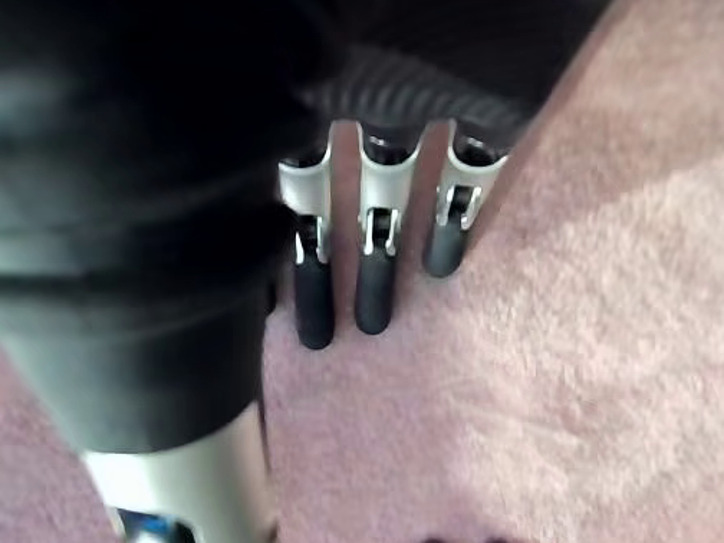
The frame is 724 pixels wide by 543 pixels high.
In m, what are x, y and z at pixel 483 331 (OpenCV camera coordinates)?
(0.055, 0.027, 0.192)

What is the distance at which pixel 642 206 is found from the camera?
0.185 metres

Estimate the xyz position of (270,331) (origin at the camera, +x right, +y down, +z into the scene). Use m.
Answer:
(-0.040, 0.027, 0.188)

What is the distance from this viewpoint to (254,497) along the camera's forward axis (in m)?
0.088

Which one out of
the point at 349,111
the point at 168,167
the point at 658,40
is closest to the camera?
the point at 168,167

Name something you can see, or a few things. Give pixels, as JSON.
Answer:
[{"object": "towel", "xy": [627, 369]}]

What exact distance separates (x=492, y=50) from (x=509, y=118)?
0.025 metres

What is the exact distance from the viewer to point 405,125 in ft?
0.335

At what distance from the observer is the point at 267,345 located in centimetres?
18.9

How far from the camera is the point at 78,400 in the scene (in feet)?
0.204

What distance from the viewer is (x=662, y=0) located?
0.169 m

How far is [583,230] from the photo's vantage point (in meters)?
0.187

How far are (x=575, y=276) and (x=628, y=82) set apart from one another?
0.078 m

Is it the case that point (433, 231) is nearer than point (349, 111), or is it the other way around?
point (349, 111)

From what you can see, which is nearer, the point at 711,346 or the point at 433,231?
the point at 433,231

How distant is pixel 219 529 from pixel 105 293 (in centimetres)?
5.7

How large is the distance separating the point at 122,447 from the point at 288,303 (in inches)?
4.66

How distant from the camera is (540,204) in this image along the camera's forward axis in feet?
0.604
